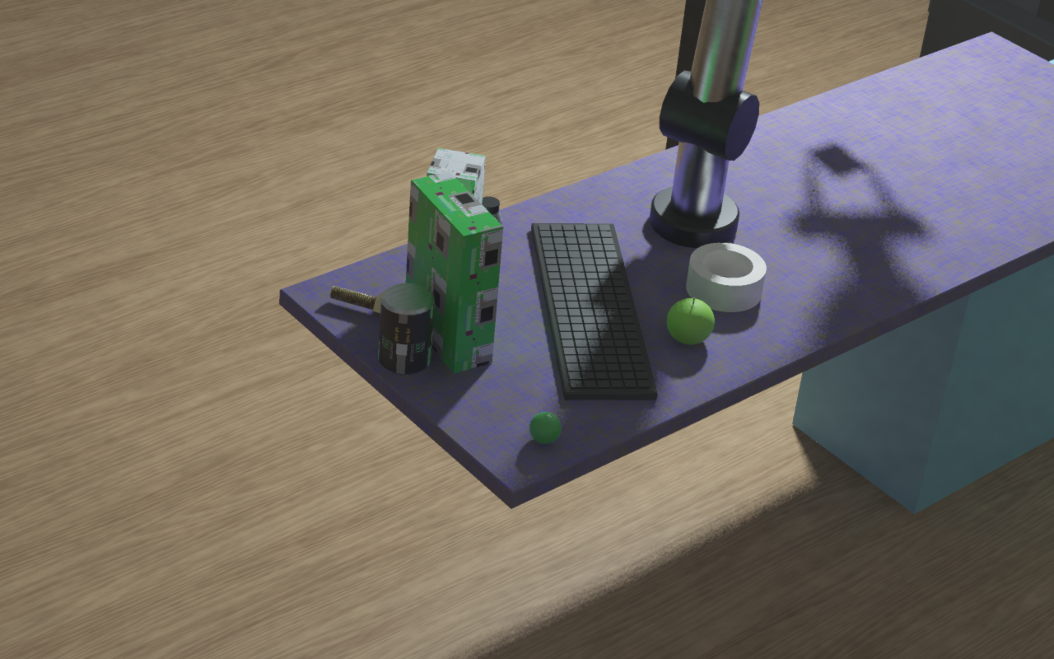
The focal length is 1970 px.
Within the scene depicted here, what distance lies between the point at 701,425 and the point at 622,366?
1152mm

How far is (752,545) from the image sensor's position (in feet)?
11.871

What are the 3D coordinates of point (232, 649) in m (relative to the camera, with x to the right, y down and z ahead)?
(-0.493, 0.536, 3.303)

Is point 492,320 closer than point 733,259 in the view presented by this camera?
Yes

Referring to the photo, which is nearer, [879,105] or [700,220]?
[700,220]

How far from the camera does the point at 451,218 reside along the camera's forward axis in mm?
2658

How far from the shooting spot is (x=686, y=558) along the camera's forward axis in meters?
3.577

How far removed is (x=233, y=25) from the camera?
5.117 m

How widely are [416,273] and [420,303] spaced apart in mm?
101

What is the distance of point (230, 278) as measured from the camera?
13.731ft

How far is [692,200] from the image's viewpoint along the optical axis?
3052mm

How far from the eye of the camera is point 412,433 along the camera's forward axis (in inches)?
149.87

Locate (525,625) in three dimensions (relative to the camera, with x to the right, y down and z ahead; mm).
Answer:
(-2, 511, 3403)

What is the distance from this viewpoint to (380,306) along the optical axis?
2710 millimetres

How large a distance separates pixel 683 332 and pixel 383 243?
5.310ft

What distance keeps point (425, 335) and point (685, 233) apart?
0.535 meters

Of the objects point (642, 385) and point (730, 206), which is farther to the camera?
point (730, 206)
